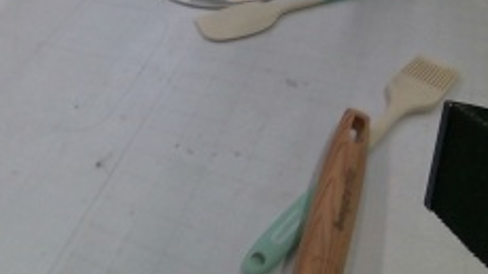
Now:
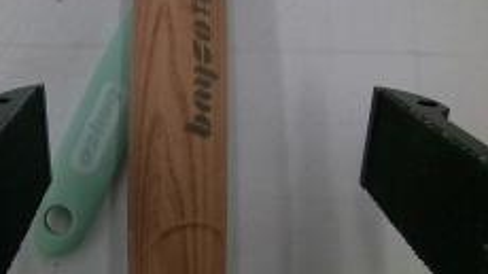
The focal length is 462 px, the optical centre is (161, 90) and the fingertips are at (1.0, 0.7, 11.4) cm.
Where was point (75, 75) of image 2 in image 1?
[280, 204]
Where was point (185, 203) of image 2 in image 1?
[325, 250]
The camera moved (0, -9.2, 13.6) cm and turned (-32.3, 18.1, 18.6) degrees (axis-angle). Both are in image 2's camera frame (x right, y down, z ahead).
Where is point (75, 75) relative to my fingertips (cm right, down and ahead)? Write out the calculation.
Same point in image 1: (280, 204)
Lens distortion: small
With the camera's turn undone = (280, 204) rotated by (32.3, -18.1, -18.6) degrees = (118, -82)
Shift in y = -82 − 75 = -157 px
Pixels from centre = -82 − 90 = -172 px
Depth = (focal length × move down − pixels from centre × move ahead) ÷ shift = (462 × (-9.2) − (-172) × 13.6) ÷ (-157) = (-4250.4 − (-2339.2)) ÷ (-157) = -1911.2 ÷ (-157) = 12.2 cm
Right of the camera = (x − centre x) × depth ÷ focal length = (75 − 161) × 12.2 ÷ 462 = -2.3 cm
Down from the camera = (y − centre y) × depth ÷ focal length = (75 − 90) × 12.2 ÷ 462 = -0.4 cm
From the fingertips = (right, down, depth) − fingertips = (-2.3, -0.4, 12.2) − (1.0, 0.7, 11.4) = (-3.3, -1.1, 0.8) cm
Between the fingers? maybe
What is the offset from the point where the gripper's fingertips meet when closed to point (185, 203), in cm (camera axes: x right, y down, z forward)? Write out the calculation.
Same point in image 1: (325, 250)
Lens distortion: small
With the camera's turn undone = (325, 250) rotated by (32.3, -18.1, -18.6) degrees = (168, -51)
Shift in y = -51 − 203 = -254 px
Pixels from centre = -51 − 90 = -141 px
Depth = (focal length × move down − pixels from centre × move ahead) ÷ shift = (462 × (-9.2) − (-141) × 13.6) ÷ (-254) = (-4250.4 − (-1917.6)) ÷ (-254) = -2332.8 ÷ (-254) = 9.2 cm
Right of the camera = (x − centre x) × depth ÷ focal length = (185 − 161) × 9.2 ÷ 462 = 0.5 cm
Down from the camera = (y − centre y) × depth ÷ focal length = (203 − 90) × 9.2 ÷ 462 = 2.3 cm
From the fingertips = (right, down, depth) − fingertips = (0.5, 2.3, 9.2) − (1.0, 0.7, 11.4) = (-0.5, 1.6, -2.2) cm
Between the fingers? maybe
